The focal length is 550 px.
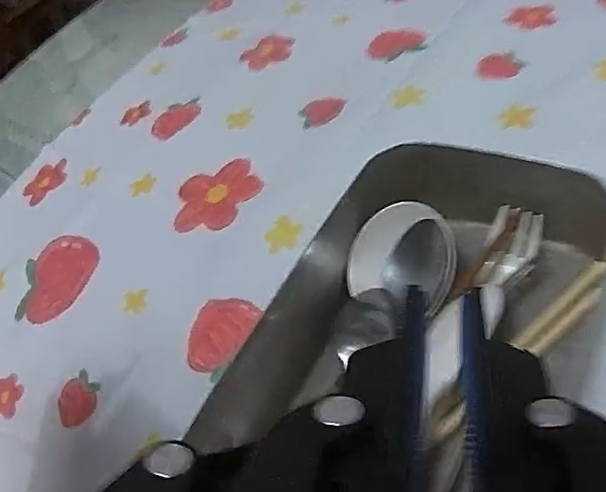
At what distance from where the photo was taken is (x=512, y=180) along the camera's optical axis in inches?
9.44

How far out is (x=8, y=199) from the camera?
487 millimetres

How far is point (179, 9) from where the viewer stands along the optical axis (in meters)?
0.661

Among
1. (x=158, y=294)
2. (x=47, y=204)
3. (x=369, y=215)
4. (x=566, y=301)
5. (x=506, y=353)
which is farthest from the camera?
(x=47, y=204)

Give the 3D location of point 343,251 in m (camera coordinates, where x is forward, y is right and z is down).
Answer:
(0.259, 0.019, 0.003)

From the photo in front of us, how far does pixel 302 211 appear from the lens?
337mm

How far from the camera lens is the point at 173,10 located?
668 millimetres

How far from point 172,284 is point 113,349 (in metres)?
0.056

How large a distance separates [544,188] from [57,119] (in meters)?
0.529

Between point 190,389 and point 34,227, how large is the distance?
248 millimetres

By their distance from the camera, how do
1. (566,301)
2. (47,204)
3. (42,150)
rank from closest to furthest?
1. (566,301)
2. (47,204)
3. (42,150)

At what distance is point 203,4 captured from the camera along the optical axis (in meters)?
0.641

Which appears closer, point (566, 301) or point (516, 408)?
point (516, 408)

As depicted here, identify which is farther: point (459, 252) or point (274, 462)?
point (459, 252)

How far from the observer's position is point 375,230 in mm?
253

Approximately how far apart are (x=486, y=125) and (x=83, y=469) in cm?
32.3

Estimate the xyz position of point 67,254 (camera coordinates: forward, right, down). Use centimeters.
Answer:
(39.4, -18.3, 1.1)

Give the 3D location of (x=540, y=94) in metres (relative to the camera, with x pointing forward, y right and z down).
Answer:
(0.332, 0.158, -0.102)

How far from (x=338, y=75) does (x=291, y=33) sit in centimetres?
11.2

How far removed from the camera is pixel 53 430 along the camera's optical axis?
293 millimetres

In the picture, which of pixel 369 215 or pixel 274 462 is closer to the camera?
pixel 274 462

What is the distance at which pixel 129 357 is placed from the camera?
0.309 metres

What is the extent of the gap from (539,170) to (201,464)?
0.202 m
